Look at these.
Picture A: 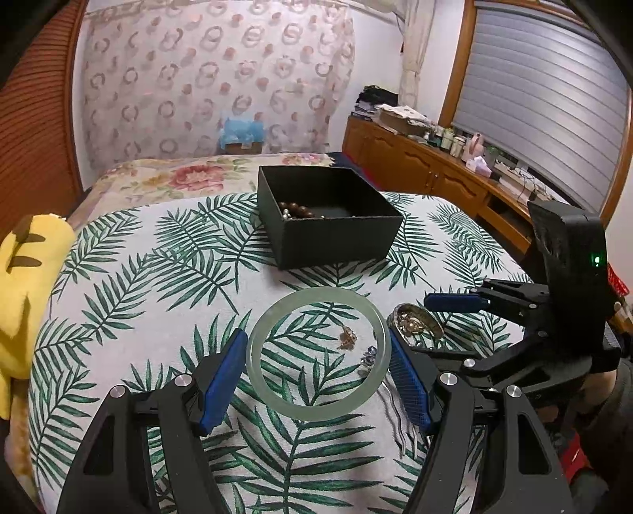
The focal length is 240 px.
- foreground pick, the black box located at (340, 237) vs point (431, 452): point (431, 452)
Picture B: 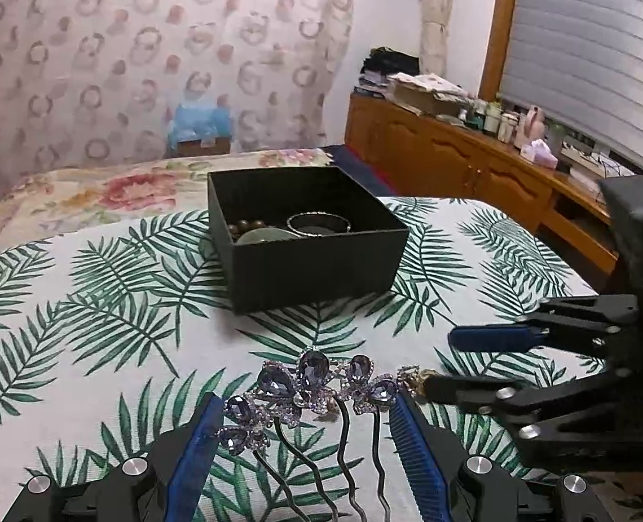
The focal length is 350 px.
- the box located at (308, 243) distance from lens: 22 centimeters
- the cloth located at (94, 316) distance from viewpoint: 21 centimeters
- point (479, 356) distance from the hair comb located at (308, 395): 17 centimeters
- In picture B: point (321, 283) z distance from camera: 24 centimeters
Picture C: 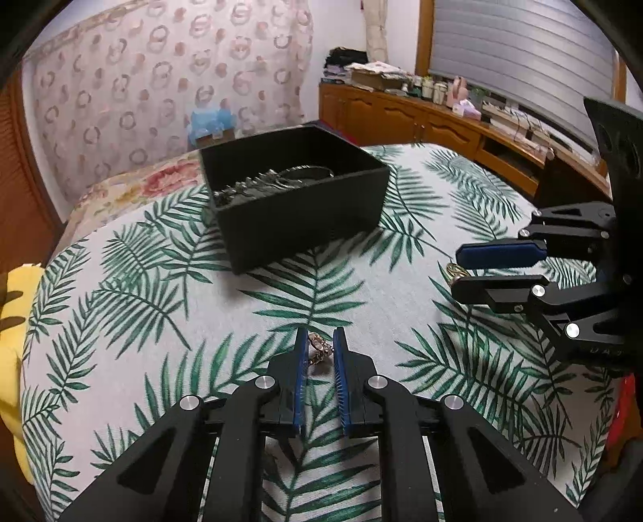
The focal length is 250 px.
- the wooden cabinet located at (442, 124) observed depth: 107 centimeters
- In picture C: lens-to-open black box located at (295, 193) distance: 14 centimeters
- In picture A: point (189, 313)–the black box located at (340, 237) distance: 15 centimeters
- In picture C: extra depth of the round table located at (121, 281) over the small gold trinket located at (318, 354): 3 centimeters
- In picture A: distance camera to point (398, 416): 14 centimeters
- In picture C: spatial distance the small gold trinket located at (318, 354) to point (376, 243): 10 centimeters
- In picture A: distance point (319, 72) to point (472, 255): 208 centimeters
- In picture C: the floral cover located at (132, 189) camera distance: 83 centimeters
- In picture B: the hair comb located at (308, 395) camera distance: 10 centimeters
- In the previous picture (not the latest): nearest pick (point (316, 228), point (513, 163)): point (316, 228)
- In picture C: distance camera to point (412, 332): 14 centimeters
